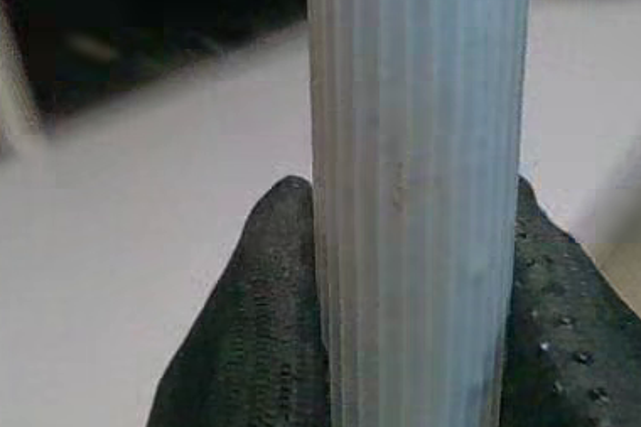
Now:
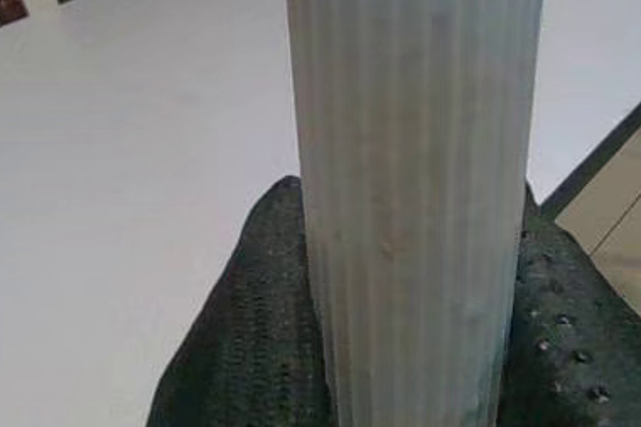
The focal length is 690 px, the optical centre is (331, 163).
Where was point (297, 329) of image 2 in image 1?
on the gripper
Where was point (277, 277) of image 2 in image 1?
on the gripper
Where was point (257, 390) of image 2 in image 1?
on the gripper
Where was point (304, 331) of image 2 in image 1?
on the gripper
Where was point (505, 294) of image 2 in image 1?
on the gripper
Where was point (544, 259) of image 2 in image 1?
on the gripper
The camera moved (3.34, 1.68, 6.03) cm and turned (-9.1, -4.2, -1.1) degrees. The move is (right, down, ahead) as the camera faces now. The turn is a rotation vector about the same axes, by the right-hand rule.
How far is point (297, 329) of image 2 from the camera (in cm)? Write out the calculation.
Match in image 1: it moves with the camera, so can't triangulate
Depth ~ 6.6 cm
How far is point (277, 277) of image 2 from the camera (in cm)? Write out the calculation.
Match in image 1: it moves with the camera, so can't triangulate
Depth ~ 7.1 cm
